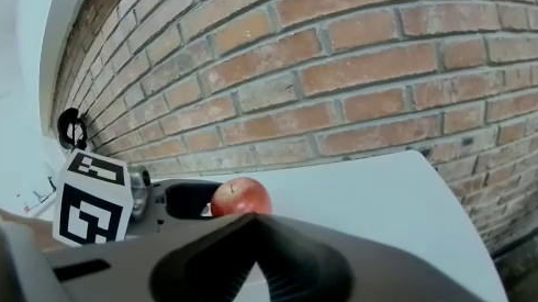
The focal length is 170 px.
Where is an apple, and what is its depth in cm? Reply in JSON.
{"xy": [239, 196], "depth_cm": 18.6}
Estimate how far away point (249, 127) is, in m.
0.323
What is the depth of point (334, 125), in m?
0.272
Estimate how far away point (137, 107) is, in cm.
40.0
